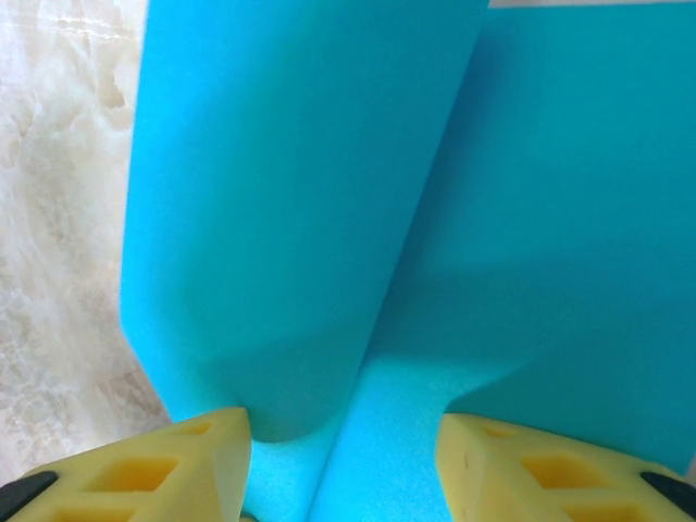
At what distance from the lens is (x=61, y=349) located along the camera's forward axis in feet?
0.740

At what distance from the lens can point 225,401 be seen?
10.0 centimetres

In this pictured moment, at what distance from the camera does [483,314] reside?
0.074 m

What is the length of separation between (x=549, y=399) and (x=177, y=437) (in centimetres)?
6.4

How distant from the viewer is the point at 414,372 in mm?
85

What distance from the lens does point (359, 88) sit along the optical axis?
7.0cm

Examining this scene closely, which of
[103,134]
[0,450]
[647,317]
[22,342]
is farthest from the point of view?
[0,450]

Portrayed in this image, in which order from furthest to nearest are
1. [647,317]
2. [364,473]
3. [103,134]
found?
[103,134]
[364,473]
[647,317]

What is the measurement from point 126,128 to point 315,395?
0.099 metres

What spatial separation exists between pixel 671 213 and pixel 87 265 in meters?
0.191

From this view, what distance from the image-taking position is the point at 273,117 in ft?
0.251

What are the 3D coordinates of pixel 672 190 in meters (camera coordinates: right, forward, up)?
(0.043, 0.056, 0.010)

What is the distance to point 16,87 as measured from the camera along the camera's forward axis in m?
0.164

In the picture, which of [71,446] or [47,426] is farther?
[47,426]

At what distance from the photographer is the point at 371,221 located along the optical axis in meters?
0.078

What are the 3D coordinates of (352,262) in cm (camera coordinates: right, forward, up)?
(0.1, 8.2, 0.1)

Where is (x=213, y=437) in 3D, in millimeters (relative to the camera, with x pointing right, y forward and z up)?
(-24, 75, -30)

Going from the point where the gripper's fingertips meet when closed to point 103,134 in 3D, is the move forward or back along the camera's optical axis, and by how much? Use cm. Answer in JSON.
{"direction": "forward", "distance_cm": 4.4}

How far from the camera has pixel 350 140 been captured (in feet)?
0.240

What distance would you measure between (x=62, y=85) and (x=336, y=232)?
0.127 metres

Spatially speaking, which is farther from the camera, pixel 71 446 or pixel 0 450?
pixel 0 450

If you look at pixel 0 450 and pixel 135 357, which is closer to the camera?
pixel 135 357

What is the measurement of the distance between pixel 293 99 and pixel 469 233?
0.125ft

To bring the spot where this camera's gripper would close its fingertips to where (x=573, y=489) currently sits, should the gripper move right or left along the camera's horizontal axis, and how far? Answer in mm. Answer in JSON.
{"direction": "right", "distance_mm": 31}

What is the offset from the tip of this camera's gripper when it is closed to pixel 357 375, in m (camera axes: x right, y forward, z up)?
(0.001, 0.001, 0.011)

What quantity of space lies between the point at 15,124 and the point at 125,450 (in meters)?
0.171

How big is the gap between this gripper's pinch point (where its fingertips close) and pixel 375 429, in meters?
0.006
